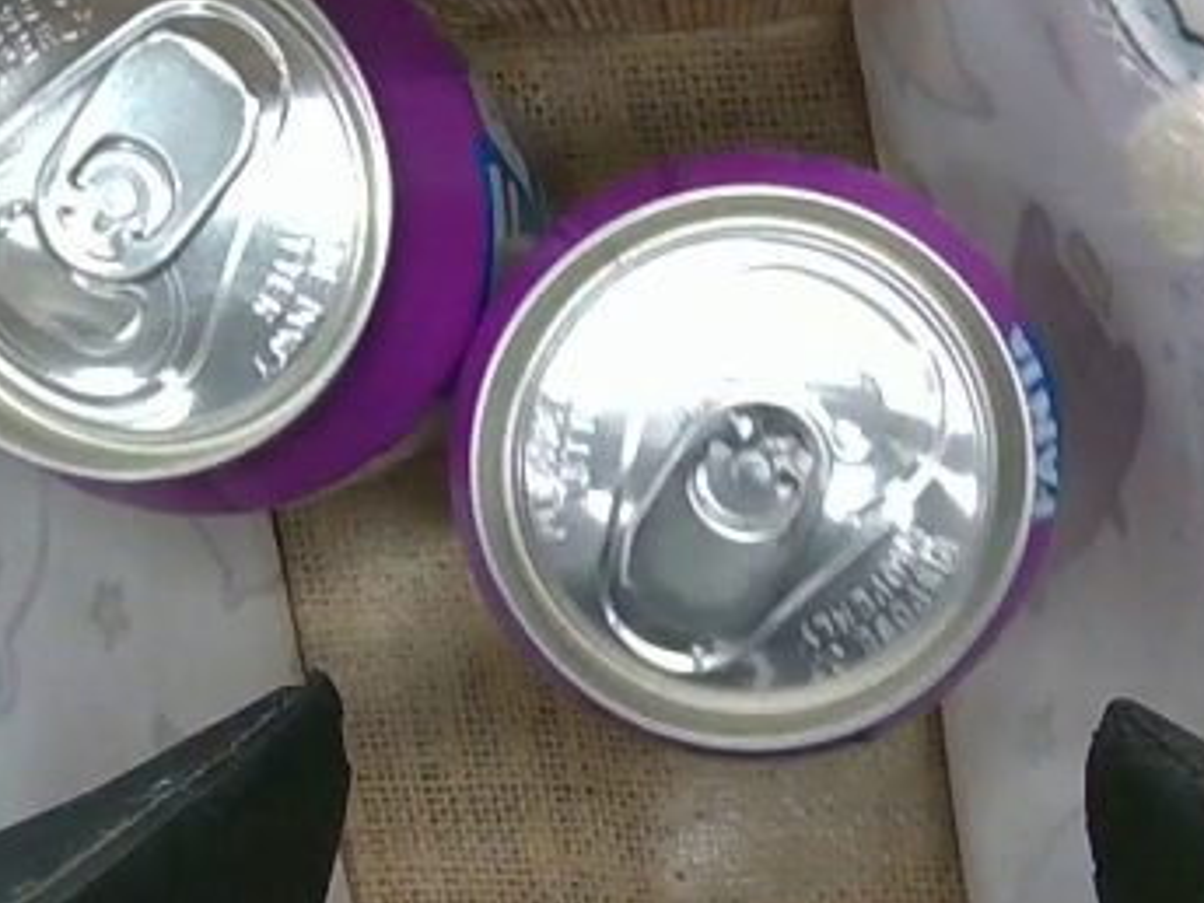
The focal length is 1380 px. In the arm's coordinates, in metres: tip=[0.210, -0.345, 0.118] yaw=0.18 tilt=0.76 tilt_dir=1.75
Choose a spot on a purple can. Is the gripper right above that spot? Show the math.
Purple can: at (761, 421)
Where the gripper would land: (707, 730)
Offset right in the picture ~ 0.006 m
Offset up in the picture ~ 0.033 m
Picture right, in the arm's axes = (cos(yaw), sin(yaw)) = (cos(0.18), sin(0.18)) = (0.984, 0.179)
Picture up, in the arm's axes = (-sin(yaw), cos(yaw)) = (-0.179, 0.984)
Move = offset right * picture right + offset up * picture up = 0.006 * (0.984, 0.179) + 0.033 * (-0.179, 0.984) = (0.000, 0.034) m
Goal = tip + move = (0.210, -0.345) + (0.000, 0.034) = (0.210, -0.311) m
Distance to move = sqrt(0.000**2 + 0.034**2) = 0.034 m
Lined up (within 0.02 m)? 0.034 >= 0.02, so no
